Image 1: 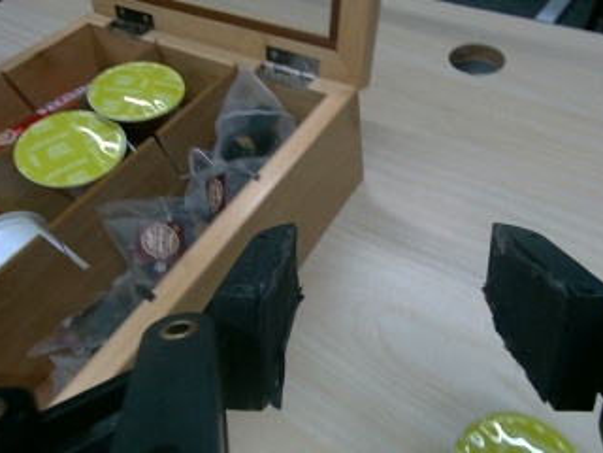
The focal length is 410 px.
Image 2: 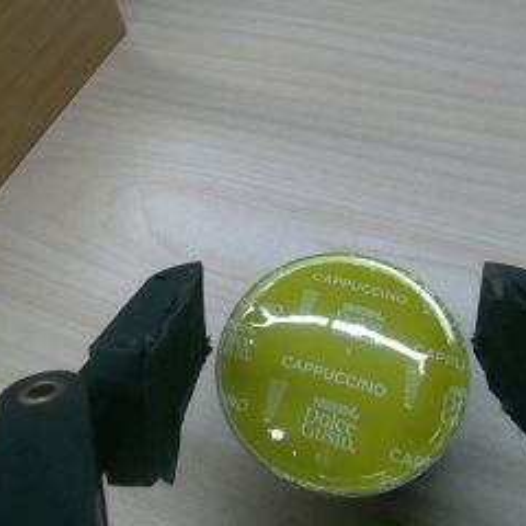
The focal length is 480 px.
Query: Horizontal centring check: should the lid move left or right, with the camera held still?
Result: Left
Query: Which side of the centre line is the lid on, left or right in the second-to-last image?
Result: Left
